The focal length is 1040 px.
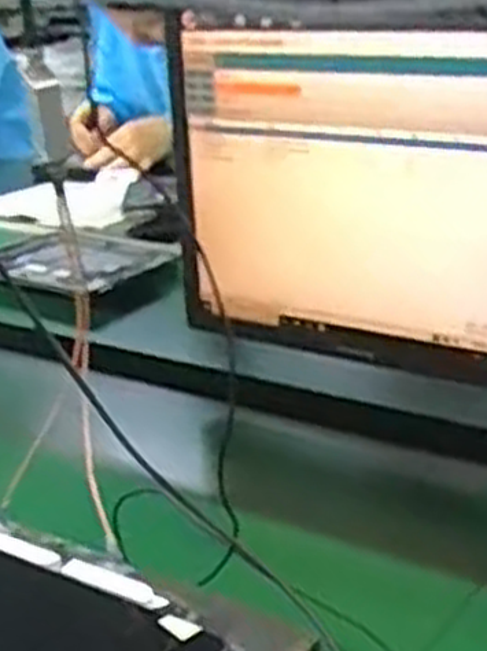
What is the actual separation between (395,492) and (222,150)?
34.5 cm

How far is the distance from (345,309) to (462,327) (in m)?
0.106

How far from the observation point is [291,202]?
908mm

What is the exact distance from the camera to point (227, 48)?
881 millimetres

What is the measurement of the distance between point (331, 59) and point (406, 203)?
0.128 metres

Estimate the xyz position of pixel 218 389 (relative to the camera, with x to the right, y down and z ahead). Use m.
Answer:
(-0.023, 0.061, 0.985)

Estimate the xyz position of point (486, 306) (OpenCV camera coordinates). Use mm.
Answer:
(191, -14, 834)

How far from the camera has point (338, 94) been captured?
2.845 ft

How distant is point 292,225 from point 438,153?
0.467ft

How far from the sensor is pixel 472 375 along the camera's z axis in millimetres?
864

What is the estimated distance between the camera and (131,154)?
5.730 feet

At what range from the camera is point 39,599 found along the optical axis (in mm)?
641

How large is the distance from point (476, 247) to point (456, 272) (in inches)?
1.06

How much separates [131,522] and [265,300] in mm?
309

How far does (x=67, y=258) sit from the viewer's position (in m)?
1.330

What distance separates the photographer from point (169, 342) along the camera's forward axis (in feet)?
3.936

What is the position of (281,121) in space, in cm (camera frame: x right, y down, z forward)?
(3.1, -16.7, 88.6)

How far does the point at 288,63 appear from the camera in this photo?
86.8 centimetres

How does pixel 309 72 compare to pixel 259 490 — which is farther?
pixel 259 490
